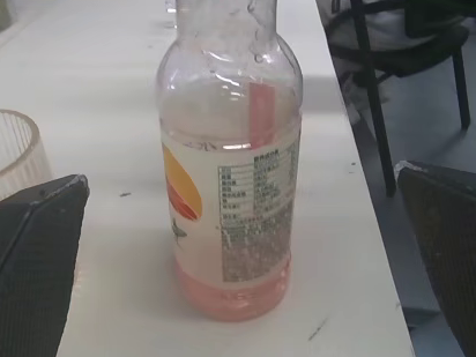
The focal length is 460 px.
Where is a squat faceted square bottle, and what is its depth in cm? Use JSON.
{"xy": [230, 89], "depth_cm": 16.6}
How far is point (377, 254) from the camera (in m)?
0.255
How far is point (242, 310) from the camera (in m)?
0.220
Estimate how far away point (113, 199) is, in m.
0.311
